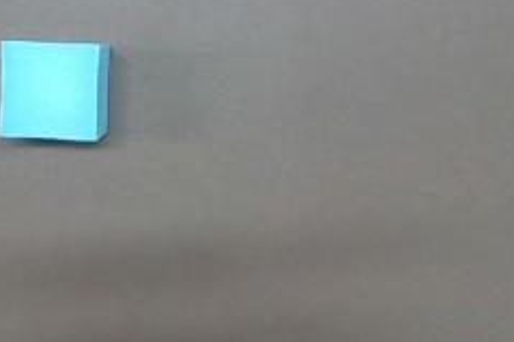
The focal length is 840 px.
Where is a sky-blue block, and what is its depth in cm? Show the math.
Pixel: (52, 78)
Edge pixels: (1, 89), (107, 92)
Apparent size = √((107 − 1)² + (92 − 89)²) = 106 px
Real size ≈ 6.6 cm
Depth = focal length × real size / apparent size = 840 × 6.6 / 106 = 52.3 cm
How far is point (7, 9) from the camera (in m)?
0.563
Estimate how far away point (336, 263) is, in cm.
58.5
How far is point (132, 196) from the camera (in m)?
0.579
